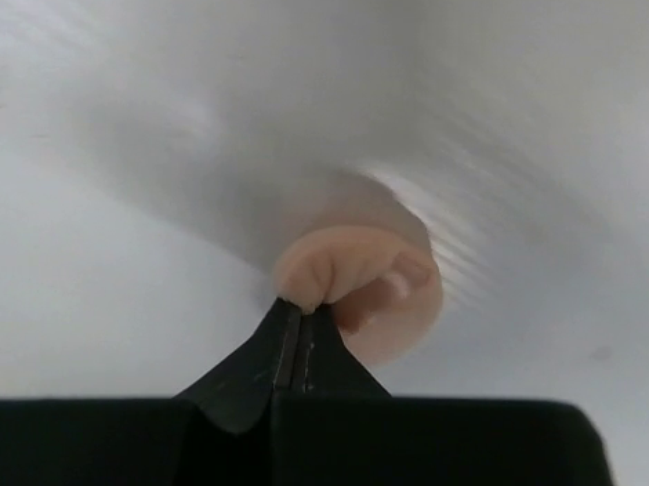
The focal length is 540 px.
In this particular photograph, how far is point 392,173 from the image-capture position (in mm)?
138

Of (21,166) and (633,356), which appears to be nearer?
(21,166)

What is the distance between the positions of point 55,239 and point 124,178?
29 mm

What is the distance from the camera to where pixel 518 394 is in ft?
0.633

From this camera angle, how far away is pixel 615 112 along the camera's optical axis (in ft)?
0.430

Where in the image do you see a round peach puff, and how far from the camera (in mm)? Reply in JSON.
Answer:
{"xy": [361, 287], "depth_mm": 149}

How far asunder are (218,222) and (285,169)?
24 millimetres

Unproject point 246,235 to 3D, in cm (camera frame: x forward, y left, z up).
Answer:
(14.8, 2.1, 0.2)

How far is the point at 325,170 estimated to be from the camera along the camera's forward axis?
13.7 centimetres

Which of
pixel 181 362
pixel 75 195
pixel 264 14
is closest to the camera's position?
pixel 264 14

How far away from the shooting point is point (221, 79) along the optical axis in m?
0.123

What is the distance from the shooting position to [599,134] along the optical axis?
0.134 m

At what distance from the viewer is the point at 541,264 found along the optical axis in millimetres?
158

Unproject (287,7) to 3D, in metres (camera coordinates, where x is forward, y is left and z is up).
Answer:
(0.114, 0.008, 0.049)

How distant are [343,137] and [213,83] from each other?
0.107 feet

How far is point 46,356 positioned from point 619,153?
0.178 metres

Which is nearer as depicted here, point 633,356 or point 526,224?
point 526,224

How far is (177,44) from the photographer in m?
0.118
